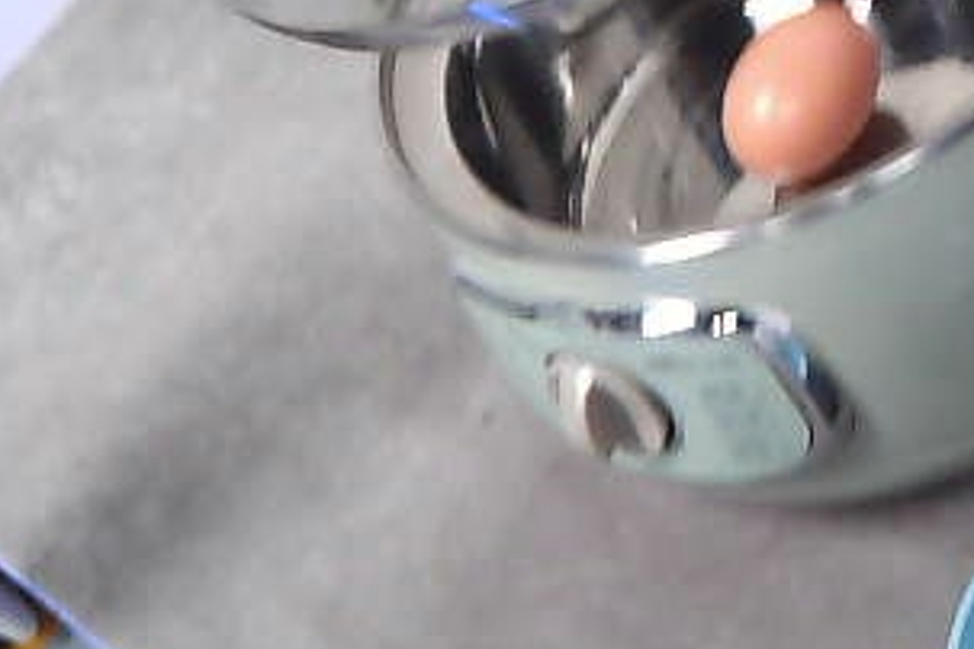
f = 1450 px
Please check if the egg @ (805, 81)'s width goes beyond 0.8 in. Yes
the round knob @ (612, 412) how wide 1.4 in
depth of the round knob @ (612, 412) 15.4 in
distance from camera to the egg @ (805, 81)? 16.9 in
